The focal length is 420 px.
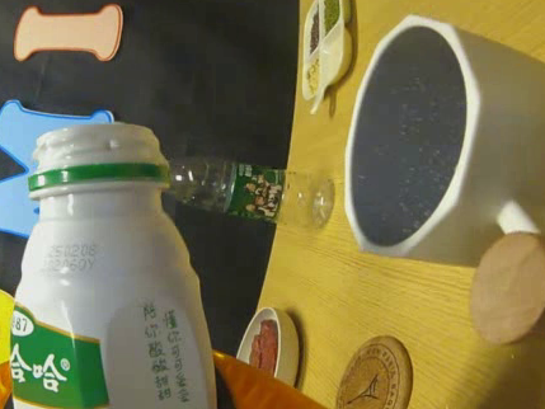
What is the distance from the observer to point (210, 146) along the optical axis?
2.732 ft

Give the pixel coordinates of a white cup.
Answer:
(489, 142)

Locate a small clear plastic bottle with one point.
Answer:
(249, 188)

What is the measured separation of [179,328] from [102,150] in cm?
5.3

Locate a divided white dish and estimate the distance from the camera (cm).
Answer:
(324,40), 50.5 cm

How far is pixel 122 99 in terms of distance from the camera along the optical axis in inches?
32.32

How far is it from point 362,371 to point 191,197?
0.832 ft

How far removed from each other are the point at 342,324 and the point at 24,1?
111.8cm

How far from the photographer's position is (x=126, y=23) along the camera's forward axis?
0.851 metres

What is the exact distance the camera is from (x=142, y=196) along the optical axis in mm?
100

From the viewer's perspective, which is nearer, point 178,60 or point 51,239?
point 51,239

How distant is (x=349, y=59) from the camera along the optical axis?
17.36 inches

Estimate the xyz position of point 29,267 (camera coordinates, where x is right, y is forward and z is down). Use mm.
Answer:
(-58, 89, 19)

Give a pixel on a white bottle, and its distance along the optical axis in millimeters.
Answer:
(111,353), 83 millimeters

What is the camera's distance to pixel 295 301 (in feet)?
1.488

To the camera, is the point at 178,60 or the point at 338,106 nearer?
the point at 338,106

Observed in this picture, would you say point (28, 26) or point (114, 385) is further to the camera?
point (28, 26)

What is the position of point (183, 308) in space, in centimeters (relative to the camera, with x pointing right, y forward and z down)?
(-2.0, 9.6, 2.9)

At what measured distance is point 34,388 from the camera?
0.079m

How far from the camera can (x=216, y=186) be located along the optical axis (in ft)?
1.342

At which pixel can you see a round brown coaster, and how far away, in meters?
(376, 382), 0.243 meters

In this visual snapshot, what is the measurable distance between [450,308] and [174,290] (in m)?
0.172
